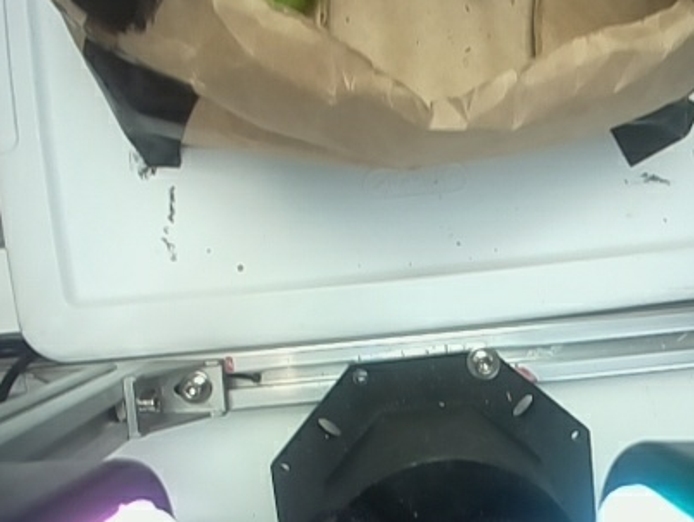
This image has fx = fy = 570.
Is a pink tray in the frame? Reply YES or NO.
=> NO
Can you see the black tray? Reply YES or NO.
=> NO
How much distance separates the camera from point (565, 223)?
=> 280 millimeters
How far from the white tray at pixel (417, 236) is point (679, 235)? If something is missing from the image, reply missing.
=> 132 millimeters
